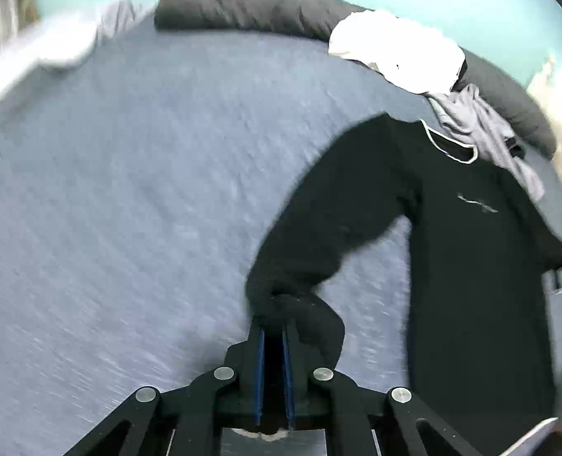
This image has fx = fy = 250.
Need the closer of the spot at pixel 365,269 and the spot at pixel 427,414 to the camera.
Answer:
spot at pixel 427,414
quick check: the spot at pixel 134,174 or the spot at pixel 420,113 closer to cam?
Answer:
spot at pixel 134,174
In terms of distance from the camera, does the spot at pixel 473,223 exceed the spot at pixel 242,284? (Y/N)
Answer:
Y
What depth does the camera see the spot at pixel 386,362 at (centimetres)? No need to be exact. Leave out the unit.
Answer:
21
